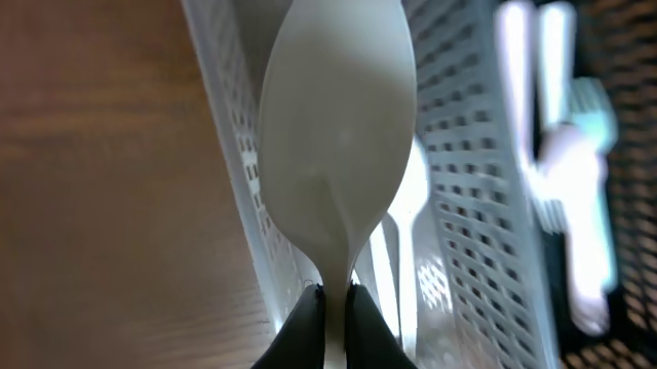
**Give the depth of the point at <239, 280> relative to the camera.**
23.2 centimetres.

**The point at <229, 38> to the point at <242, 85>, how far?**
3.2 centimetres.

**Please give distance of the point at <154, 276> from the point at <239, 280>.**
5.7 centimetres.

**From the camera, how far is the point at <242, 85>?**
21.9 centimetres.

**distance camera the point at <99, 69>**
21.2 centimetres.

